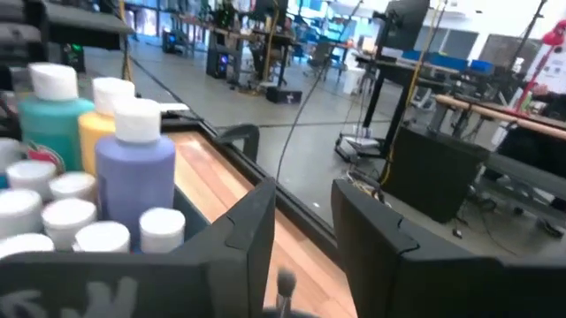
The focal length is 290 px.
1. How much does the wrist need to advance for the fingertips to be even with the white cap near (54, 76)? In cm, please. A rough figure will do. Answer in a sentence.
Along the gripper's pointing direction, the white cap near (54, 76) lies ahead of the fingertips by 12 centimeters.
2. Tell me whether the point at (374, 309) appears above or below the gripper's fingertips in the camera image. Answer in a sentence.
The point at (374, 309) appears below the gripper's fingertips in the camera image.
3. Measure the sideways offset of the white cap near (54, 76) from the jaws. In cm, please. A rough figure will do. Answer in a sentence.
The lateral shift required before the jaws line up with the white cap near (54, 76) is 18 centimeters to the left.
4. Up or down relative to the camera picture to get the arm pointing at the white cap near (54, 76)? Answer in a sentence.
As shown by the wrist cam, the gripper reaches the white cap near (54, 76) in aim by moving up.
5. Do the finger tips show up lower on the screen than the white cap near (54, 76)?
Yes.
